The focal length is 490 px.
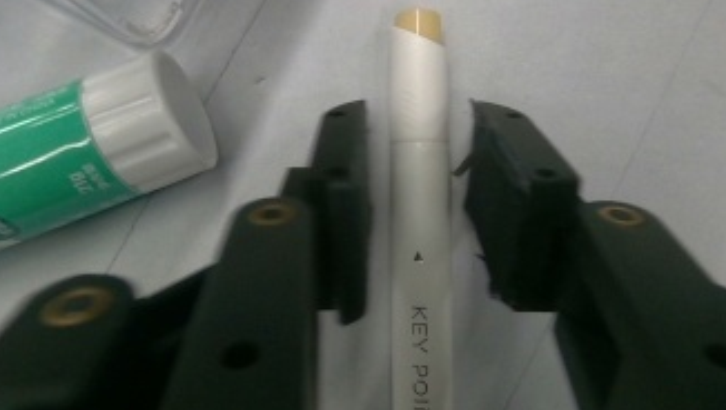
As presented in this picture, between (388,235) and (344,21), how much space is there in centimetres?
5.0

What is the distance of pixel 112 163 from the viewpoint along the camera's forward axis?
89 mm

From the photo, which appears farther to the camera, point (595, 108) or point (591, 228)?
point (595, 108)

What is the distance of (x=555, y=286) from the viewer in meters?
0.08

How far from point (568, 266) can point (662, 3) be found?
2.97 inches

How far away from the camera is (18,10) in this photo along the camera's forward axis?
11.3cm

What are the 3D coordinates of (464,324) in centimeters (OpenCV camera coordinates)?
(2.3, 2.6, 10.7)

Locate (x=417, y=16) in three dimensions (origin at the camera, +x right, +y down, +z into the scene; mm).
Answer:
(11, -39, 99)

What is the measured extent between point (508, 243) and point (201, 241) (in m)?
0.07

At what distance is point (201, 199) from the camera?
0.11 m

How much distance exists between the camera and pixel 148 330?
0.221ft

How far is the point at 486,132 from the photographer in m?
0.09

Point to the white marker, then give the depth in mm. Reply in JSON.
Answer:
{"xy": [419, 257], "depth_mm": 98}

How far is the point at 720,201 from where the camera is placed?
0.346 ft

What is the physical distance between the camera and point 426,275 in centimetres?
9.8

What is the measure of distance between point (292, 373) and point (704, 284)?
0.05m

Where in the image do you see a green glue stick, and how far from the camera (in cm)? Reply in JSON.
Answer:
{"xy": [50, 174], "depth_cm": 8.9}

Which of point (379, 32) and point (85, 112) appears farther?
point (379, 32)

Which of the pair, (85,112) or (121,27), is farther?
(121,27)
